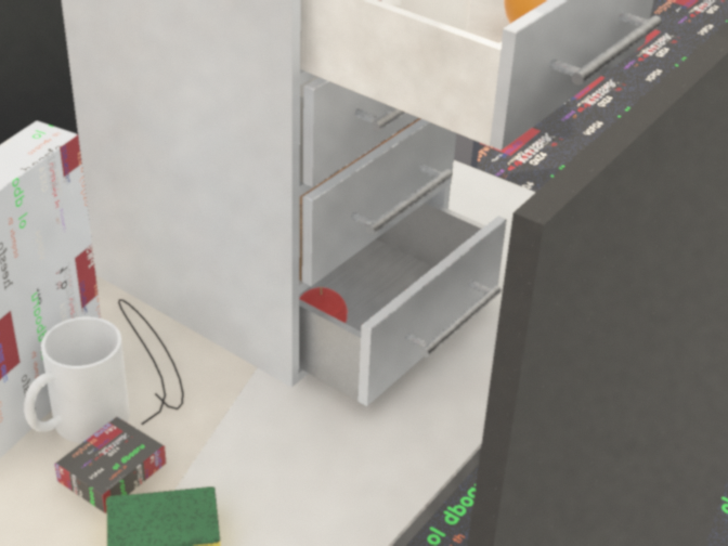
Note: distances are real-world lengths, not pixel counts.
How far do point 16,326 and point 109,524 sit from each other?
8.52 inches

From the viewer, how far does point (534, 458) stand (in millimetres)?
845

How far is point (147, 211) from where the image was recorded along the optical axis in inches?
52.28

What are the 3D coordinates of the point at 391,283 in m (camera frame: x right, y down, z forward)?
(0.033, 0.012, 1.446)

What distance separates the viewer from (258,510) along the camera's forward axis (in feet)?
3.85

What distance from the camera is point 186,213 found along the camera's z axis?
4.212ft

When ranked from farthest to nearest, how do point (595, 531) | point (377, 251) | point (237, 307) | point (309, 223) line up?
point (377, 251) → point (237, 307) → point (309, 223) → point (595, 531)

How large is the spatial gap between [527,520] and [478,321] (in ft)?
1.78

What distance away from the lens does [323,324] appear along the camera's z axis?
125.9 cm

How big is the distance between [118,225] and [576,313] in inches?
28.58

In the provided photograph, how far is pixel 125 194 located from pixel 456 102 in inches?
19.10

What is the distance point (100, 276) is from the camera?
1458mm

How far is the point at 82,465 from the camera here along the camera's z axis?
117.6cm

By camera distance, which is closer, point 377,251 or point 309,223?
point 309,223

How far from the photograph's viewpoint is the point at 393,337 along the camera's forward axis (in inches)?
49.66

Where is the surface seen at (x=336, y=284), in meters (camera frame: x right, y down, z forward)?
(-0.033, 0.014, 1.441)
